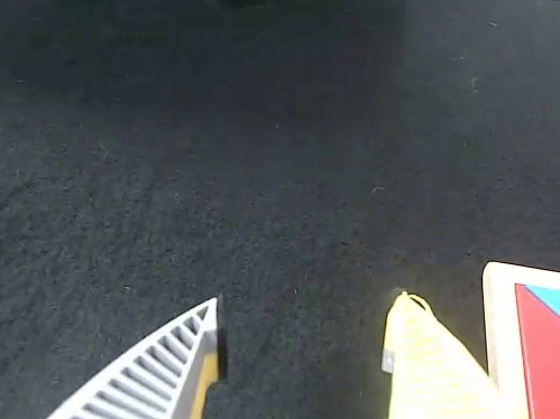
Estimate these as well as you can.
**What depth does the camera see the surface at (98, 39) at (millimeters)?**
349 millimeters

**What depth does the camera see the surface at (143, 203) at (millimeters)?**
253 millimeters

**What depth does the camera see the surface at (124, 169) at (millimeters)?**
267 millimeters

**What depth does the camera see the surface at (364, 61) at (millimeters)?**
331 millimeters

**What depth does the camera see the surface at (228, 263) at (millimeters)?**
231 millimeters

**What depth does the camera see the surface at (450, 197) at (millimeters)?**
258 millimeters

